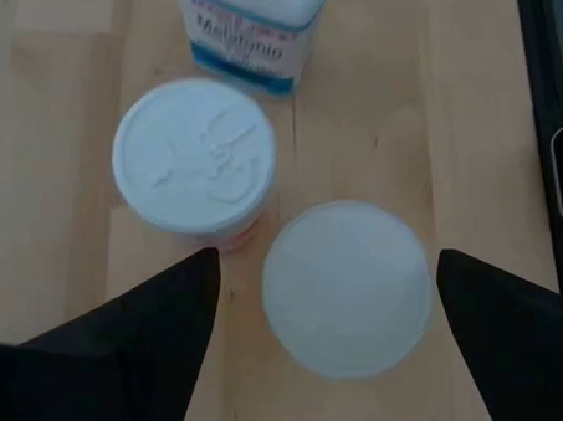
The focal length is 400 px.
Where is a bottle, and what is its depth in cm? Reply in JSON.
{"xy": [250, 11], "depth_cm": 12.6}
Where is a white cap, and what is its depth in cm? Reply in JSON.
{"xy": [347, 278], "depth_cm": 10.4}
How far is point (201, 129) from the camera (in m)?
0.094
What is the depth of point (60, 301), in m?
0.154
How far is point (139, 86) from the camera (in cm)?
17.5
